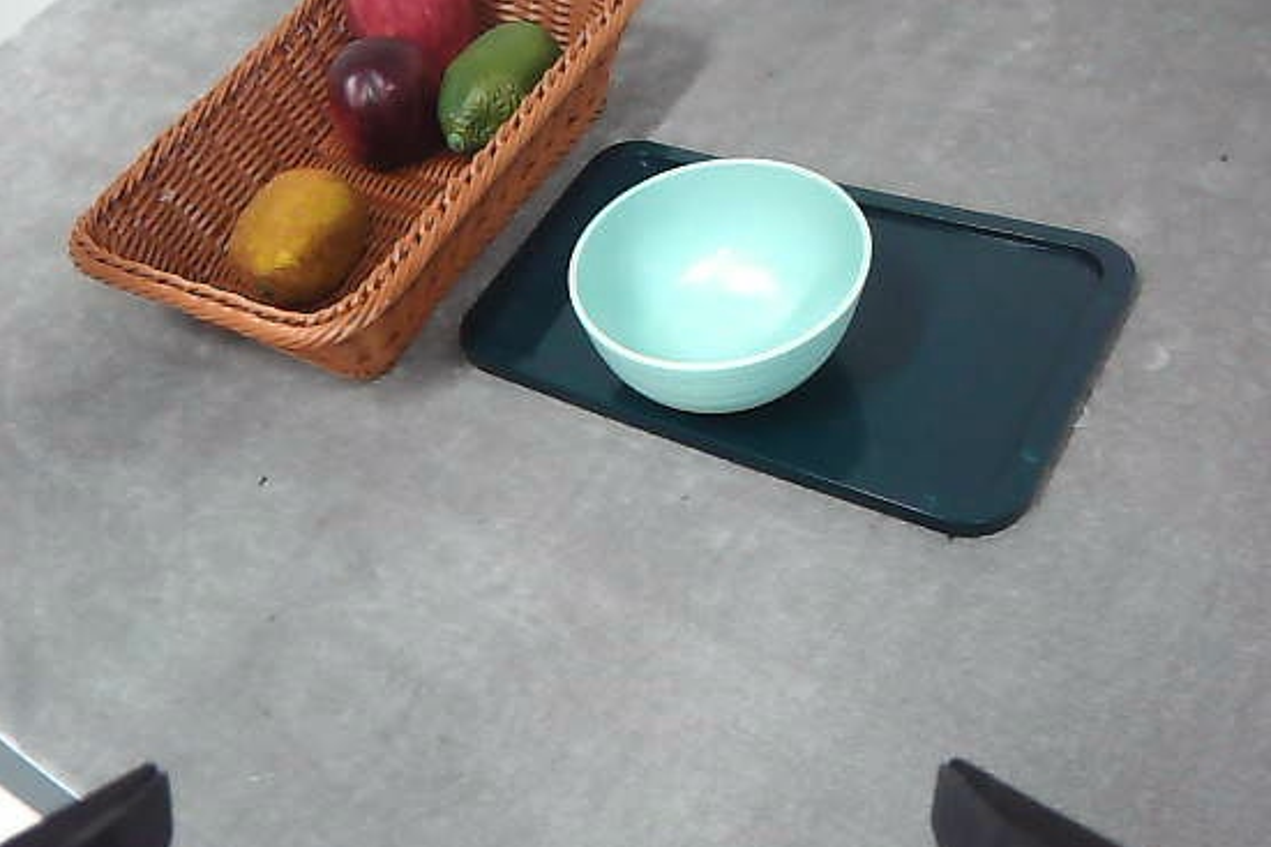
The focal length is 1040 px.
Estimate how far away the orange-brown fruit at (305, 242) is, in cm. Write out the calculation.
Real span ~ 5.8 cm
Edge pixels: (249, 201), (350, 274)
Apparent span = sqrt((350 - 249)**2 + (274 - 201)**2) = 125 px
Depth = focal length * real span / apparent span = 1040 * 5.8 / 125 = 48.3 cm
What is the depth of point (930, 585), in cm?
38.6
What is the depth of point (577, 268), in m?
0.432
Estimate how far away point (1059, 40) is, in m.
0.533
